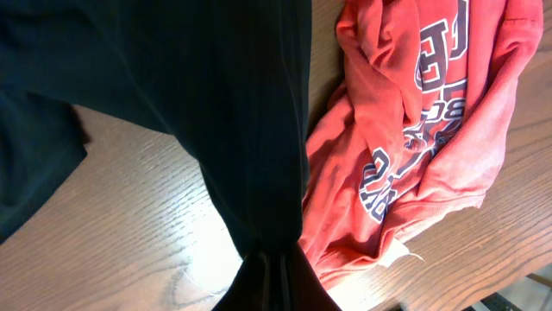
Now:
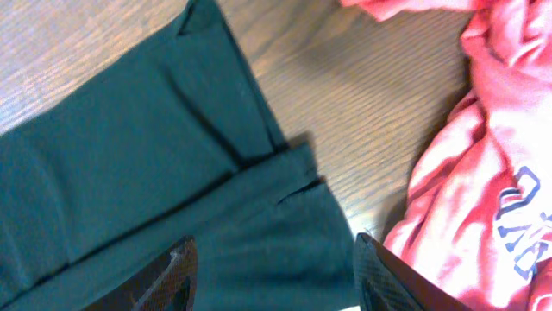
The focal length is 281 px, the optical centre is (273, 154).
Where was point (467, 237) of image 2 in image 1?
[342, 198]
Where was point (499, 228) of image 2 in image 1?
[362, 194]
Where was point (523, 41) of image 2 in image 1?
[379, 45]
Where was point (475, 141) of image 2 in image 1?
[346, 126]
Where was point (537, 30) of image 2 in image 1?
[389, 35]
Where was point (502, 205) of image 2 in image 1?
[364, 177]
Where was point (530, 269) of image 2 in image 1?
[382, 213]
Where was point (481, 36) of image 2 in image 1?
[351, 30]
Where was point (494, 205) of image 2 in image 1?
[360, 175]
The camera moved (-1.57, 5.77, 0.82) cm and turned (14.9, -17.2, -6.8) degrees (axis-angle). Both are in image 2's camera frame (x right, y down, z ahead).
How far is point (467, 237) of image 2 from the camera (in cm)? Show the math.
Match in image 1: (342, 198)
Lens distortion: small
Corrected for the turn = (342, 198) rotated by (-14.9, 17.2, 6.8) degrees = (441, 306)
Parallax in y = 306 - 237 = 69 px
Pixels from centre = 306 - 154 = 152 px
Depth = (focal length · move down - pixels from centre · move ahead) / parallax = (281 · 5.77 - 152 · 0.82) / 69 = (1621.37 - 124.64) / 69 = 1496.73 / 69 = 21.7 cm
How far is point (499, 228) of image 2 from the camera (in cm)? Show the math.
Match in image 1: (362, 194)
Lens distortion: small
Corrected for the turn = (362, 194) rotated by (-14.9, 17.2, 6.8) degrees = (470, 307)
Parallax in y = 307 - 228 = 79 px
Pixels from centre = 307 - 154 = 153 px
Depth = (focal length · move down - pixels from centre · move ahead) / parallax = (281 · 5.77 - 153 · 0.82) / 79 = (1621.37 - 125.46) / 79 = 1495.91 / 79 = 18.9 cm
